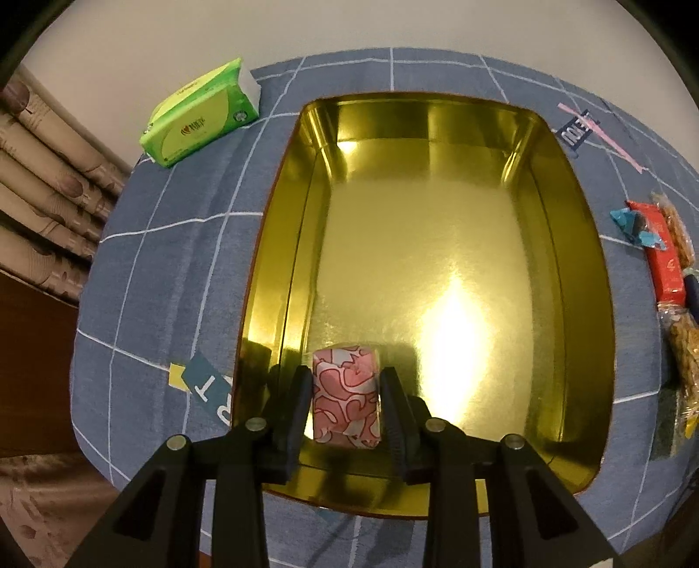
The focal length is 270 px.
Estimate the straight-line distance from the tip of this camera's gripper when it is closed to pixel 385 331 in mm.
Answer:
35

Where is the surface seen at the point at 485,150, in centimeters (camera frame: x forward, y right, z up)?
(16.8, 11.2, 12.0)

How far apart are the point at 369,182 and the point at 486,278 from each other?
0.103 m

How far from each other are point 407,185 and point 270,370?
149 mm

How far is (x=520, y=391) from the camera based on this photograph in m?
0.123

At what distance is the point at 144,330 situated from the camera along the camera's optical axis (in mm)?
182

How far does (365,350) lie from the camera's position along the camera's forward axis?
126 millimetres

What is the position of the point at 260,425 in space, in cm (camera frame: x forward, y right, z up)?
(7.5, -2.6, -3.9)

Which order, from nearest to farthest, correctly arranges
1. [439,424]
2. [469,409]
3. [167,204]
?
1. [439,424]
2. [469,409]
3. [167,204]

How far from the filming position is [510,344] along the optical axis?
132mm

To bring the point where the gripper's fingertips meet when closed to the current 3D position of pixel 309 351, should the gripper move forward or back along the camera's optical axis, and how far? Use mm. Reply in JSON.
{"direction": "forward", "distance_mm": 21}

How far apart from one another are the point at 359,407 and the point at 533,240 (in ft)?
0.497

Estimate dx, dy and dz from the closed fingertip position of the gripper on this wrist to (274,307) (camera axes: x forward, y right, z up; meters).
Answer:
(0.007, -0.037, 0.031)

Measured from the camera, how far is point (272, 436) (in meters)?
0.071

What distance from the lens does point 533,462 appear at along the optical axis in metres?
0.049

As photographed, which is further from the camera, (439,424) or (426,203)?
(426,203)

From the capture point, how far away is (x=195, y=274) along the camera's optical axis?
0.183m

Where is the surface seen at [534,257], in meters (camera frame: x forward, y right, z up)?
(0.141, 0.124, 0.029)

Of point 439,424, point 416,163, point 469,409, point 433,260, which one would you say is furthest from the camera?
point 416,163

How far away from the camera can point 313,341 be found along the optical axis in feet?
0.502

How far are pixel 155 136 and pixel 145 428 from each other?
0.289m

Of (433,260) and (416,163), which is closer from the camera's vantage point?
(433,260)

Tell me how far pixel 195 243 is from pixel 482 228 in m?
0.216

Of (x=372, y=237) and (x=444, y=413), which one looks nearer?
(x=444, y=413)

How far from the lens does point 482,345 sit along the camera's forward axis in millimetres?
136

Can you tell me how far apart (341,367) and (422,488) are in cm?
8.6

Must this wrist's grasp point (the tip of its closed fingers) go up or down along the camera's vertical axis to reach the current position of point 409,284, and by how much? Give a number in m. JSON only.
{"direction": "up", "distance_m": 0.044}
